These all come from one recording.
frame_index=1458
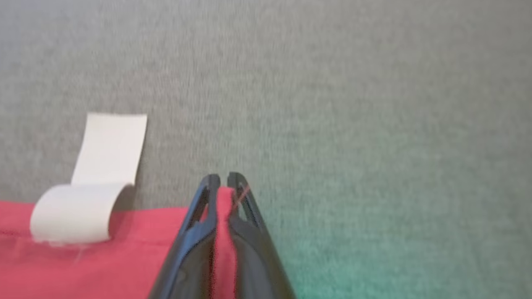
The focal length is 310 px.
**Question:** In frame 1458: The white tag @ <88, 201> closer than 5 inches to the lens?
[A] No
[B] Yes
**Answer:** [B] Yes

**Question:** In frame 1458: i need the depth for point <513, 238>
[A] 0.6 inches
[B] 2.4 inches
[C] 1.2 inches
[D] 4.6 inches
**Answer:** [D] 4.6 inches

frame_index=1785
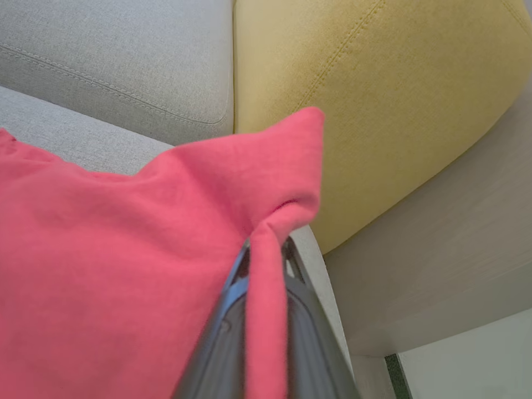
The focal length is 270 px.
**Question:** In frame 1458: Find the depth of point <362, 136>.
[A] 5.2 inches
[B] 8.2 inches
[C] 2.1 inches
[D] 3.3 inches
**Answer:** [A] 5.2 inches

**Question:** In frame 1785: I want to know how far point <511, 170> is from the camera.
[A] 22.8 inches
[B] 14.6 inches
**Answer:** [B] 14.6 inches

